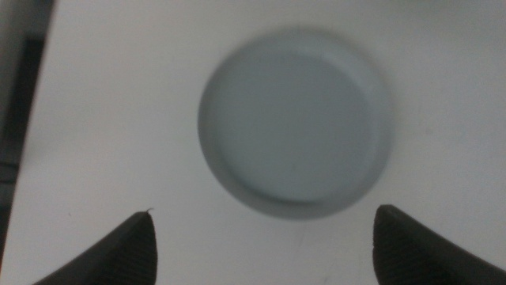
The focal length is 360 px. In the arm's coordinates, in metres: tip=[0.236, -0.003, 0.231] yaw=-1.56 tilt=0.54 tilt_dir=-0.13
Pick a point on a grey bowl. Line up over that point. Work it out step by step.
Grey bowl: at (294, 130)
Going straight down, the gripper lands at: (242, 209)
Gap right in the picture ≈ 0.052 m
Gap up in the picture ≈ 0.072 m
Picture right, in the arm's axes = (cos(yaw), sin(yaw)) = (cos(-1.56), sin(-1.56)) = (0.011, -1.000)
Picture up, in the arm's axes = (-sin(yaw), cos(yaw)) = (1.000, 0.011)
Move = gap right · picture right + gap up · picture up = 0.052 · (0.011, -1.000) + 0.072 · (1.000, 0.011) = (0.073, -0.051) m
Target = tip + move = (0.236, -0.003) + (0.073, -0.051) = (0.309, -0.054) m
Distance to move = √(0.073² + (-0.051)²) = 0.089 m
Lined up before moving (within 0.02 m)? 0.089 ≥ 0.02, so no
